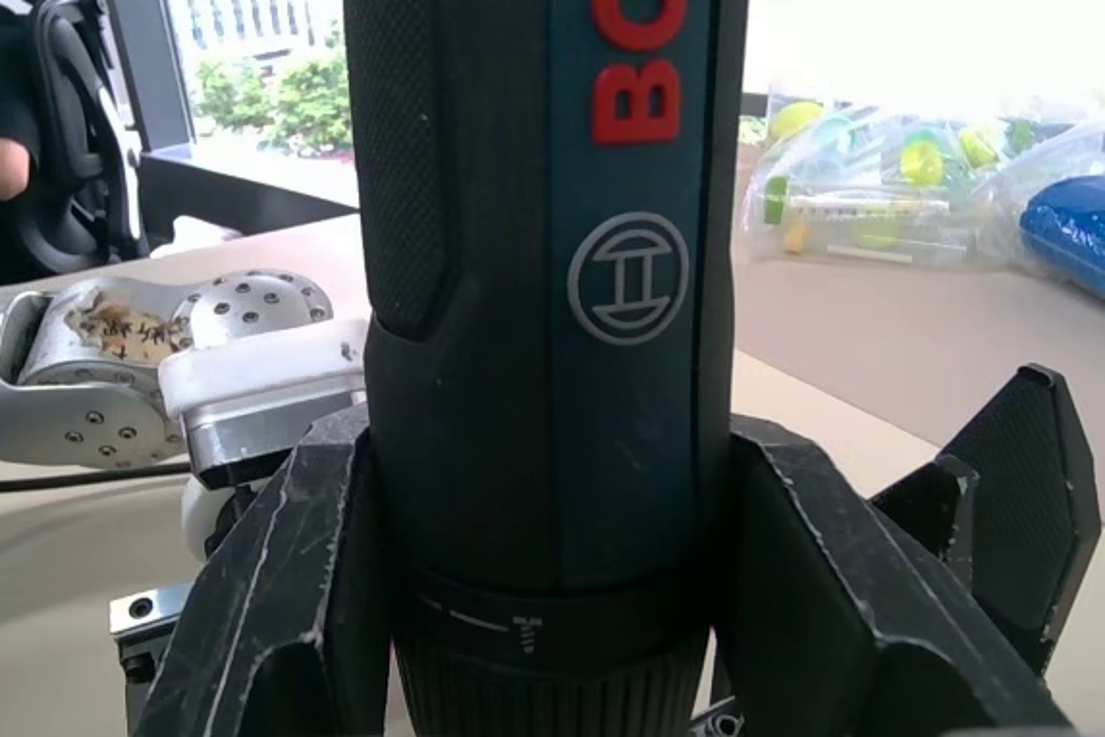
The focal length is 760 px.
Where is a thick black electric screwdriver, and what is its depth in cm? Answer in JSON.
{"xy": [546, 31], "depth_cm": 5.7}
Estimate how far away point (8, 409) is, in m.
0.238
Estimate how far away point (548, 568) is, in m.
0.070
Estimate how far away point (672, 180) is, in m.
0.062
